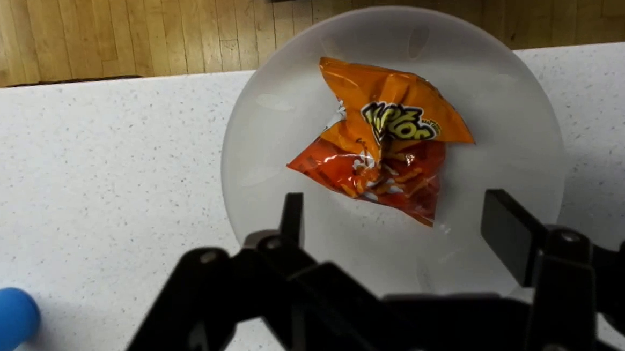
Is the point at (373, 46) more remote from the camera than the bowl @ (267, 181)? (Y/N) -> N.
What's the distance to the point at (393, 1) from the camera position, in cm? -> 108.5
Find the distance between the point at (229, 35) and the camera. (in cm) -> 118.6
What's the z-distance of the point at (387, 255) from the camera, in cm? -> 31.9
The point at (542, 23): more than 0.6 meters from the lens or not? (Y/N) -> Y.
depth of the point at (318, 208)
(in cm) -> 32.4
